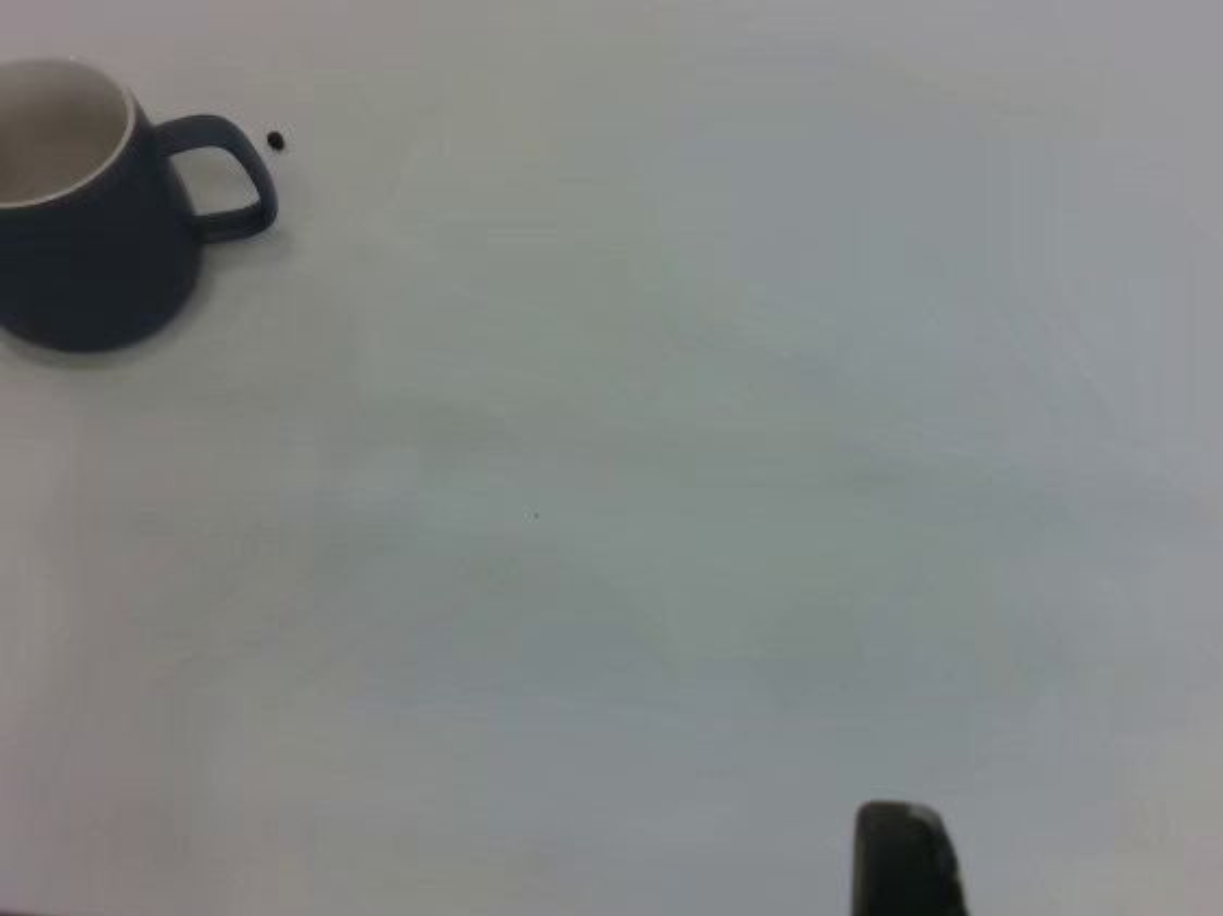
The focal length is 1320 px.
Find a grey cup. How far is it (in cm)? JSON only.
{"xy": [77, 207], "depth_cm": 48.5}
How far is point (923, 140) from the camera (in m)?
0.631
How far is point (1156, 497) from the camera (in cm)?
54.4
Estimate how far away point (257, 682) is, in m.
0.488
